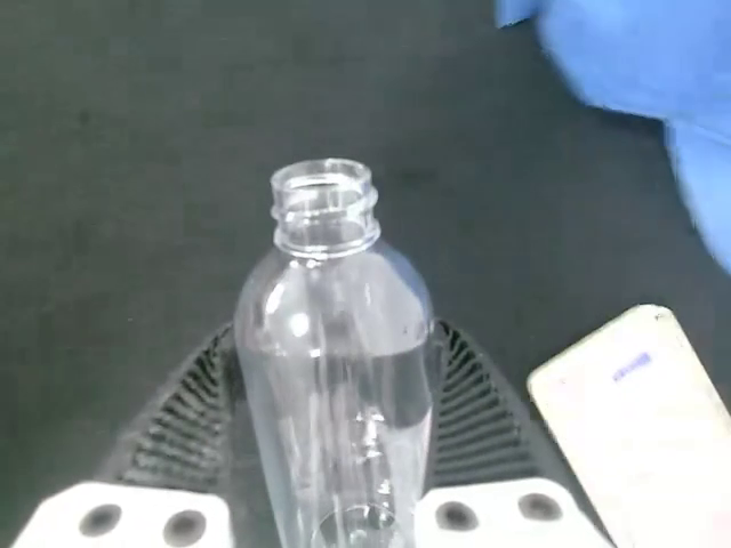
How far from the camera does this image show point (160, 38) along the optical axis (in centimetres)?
24.0

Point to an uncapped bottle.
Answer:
(331,274)

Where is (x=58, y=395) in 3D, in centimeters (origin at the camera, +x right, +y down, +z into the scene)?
(-12.9, 5.5, 22.4)

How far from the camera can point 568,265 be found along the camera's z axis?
247mm

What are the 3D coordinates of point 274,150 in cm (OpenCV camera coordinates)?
(-3.9, -5.4, 24.0)

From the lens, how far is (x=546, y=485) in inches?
3.18

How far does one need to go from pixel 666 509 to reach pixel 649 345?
7.5 cm

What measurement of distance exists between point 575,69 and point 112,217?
0.703 feet

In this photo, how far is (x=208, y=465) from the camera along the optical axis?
93mm

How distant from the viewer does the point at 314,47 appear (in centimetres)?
24.5

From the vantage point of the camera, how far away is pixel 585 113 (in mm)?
253

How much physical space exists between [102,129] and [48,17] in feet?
0.192

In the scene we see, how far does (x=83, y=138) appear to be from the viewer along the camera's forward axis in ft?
0.768

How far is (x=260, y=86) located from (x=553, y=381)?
19.1 centimetres

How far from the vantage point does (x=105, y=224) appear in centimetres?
23.2
